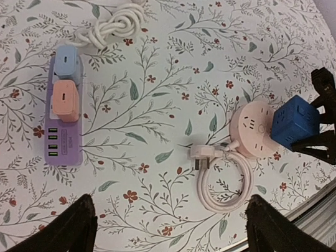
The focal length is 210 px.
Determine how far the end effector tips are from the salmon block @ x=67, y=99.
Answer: 7.3 inches
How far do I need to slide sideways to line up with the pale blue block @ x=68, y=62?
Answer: left by 5.0 inches
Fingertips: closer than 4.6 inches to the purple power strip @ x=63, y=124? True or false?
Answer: false
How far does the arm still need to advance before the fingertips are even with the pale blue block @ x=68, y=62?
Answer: 6.8 inches
